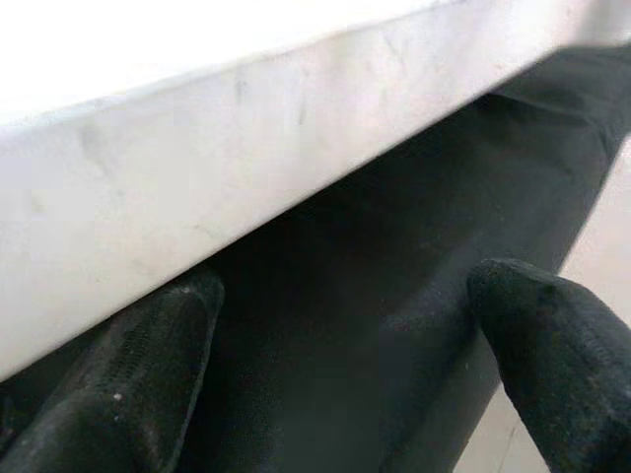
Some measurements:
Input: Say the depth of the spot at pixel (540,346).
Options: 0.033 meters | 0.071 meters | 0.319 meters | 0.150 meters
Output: 0.071 meters
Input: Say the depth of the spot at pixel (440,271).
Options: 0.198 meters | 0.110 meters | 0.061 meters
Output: 0.110 meters
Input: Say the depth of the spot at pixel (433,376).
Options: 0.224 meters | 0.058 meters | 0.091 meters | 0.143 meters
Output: 0.091 meters
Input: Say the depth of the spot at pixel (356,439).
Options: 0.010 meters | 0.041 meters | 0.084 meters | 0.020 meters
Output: 0.084 meters
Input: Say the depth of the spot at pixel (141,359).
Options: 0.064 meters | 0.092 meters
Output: 0.064 meters
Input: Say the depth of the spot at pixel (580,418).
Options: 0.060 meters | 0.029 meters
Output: 0.060 meters
